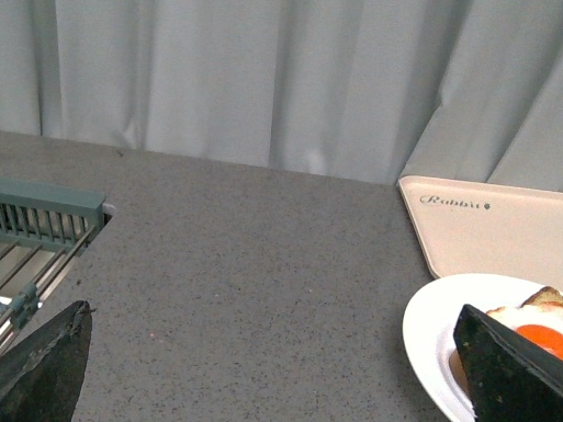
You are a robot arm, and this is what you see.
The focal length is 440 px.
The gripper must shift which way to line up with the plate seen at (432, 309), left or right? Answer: Right!
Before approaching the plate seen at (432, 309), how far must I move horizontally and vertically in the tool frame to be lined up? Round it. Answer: Go 7 inches to the right and 8 inches down.
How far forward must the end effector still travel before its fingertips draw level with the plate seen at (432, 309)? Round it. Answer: The plate seen at (432, 309): 9 inches.
